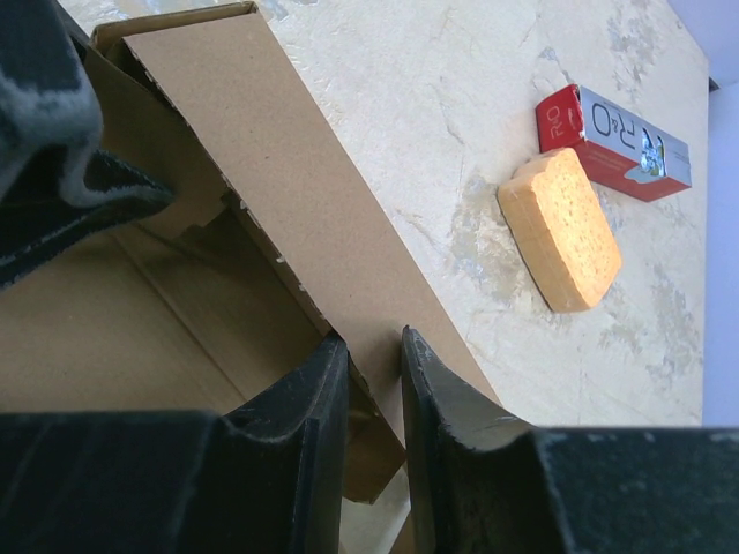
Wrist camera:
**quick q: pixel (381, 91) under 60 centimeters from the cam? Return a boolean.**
True

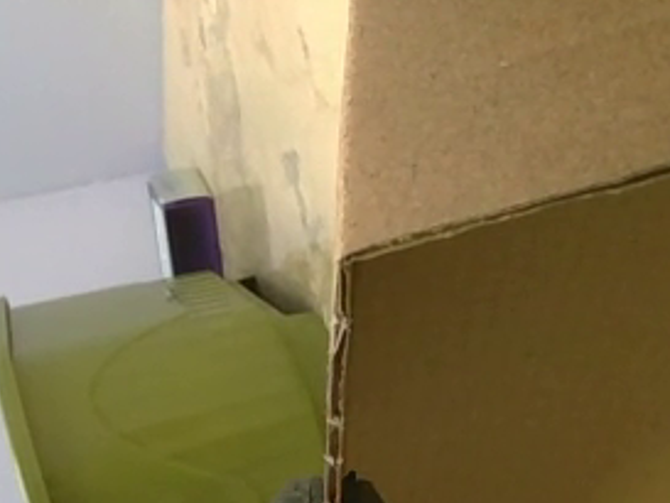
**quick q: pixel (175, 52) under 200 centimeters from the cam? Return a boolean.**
True

